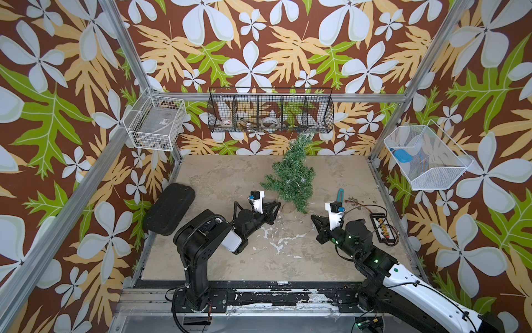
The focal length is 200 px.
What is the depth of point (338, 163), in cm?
121.1
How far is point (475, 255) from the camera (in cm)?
64.5
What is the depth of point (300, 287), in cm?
80.9
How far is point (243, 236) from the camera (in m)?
0.742
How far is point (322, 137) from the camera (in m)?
1.169
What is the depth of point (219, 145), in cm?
121.0
